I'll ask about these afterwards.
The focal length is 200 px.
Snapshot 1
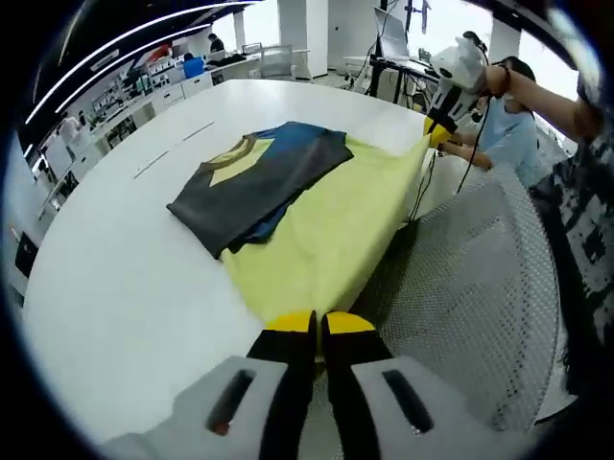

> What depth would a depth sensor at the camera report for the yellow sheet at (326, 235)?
Around 25.3 cm.
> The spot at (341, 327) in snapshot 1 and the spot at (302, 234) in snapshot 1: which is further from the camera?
The farther one is the spot at (302, 234) in snapshot 1.
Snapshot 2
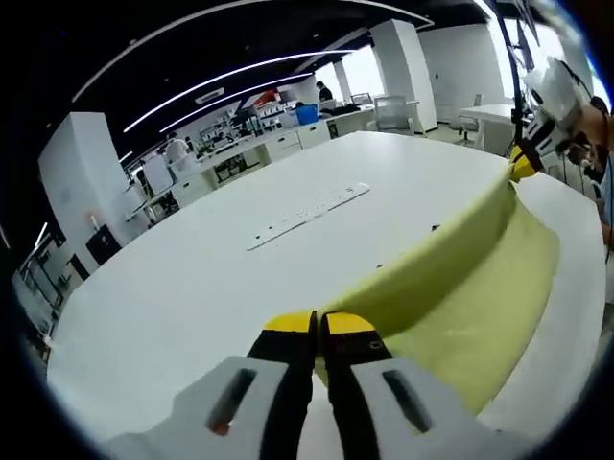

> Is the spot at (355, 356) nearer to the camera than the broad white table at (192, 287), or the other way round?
The spot at (355, 356) is nearer.
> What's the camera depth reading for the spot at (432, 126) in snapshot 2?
That's 357.6 cm.
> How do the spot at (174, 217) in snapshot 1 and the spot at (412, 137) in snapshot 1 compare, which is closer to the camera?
That's the spot at (174, 217) in snapshot 1.
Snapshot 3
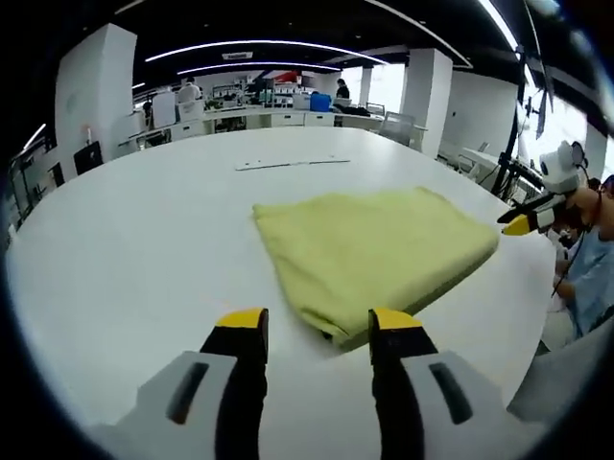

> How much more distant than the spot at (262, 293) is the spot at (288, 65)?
Roughly 511.6 cm farther from the camera.
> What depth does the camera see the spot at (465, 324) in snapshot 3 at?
Approximately 14.3 cm.
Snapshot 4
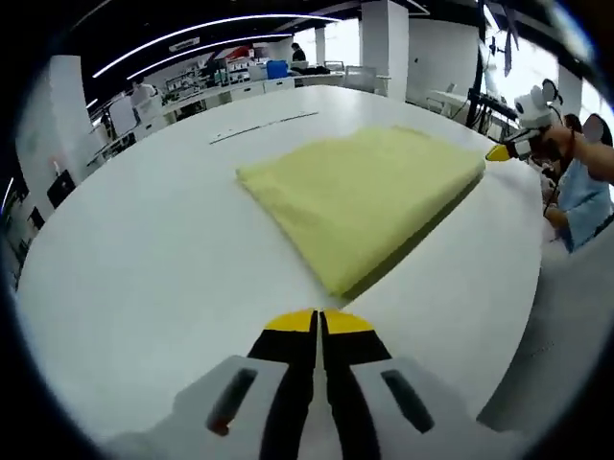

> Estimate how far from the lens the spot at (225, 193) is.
The camera is 23.5 cm from the spot at (225, 193).
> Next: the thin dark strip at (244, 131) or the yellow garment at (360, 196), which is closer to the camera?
The yellow garment is closest.
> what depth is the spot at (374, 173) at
Roughly 24.6 cm.
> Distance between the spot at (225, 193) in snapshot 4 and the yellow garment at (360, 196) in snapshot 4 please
It comes to 16.3 cm.
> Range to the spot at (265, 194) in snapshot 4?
22.3 cm, roughly.
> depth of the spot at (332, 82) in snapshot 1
Around 330.0 cm.
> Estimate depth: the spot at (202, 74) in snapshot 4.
It's roughly 403.3 cm from the lens.
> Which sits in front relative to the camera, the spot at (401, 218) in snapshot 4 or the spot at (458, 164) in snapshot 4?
The spot at (401, 218) in snapshot 4 is nearer.
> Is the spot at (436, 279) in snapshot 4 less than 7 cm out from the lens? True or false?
false
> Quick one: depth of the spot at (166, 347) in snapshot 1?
It's roughly 15.8 cm from the lens.
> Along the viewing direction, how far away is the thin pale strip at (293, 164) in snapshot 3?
Estimated at 46.3 cm.
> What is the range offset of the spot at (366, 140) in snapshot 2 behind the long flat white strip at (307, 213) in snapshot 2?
My estimate is 41.0 cm.
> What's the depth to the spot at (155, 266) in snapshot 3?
Roughly 17.6 cm from the viewpoint.
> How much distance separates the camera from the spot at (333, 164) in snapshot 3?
I'd estimate 48.3 cm.
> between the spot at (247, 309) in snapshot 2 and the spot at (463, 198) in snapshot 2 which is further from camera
That's the spot at (463, 198) in snapshot 2.
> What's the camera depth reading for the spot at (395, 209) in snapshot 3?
31.4 cm, roughly.
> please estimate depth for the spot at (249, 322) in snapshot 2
Looks like 23.2 cm.
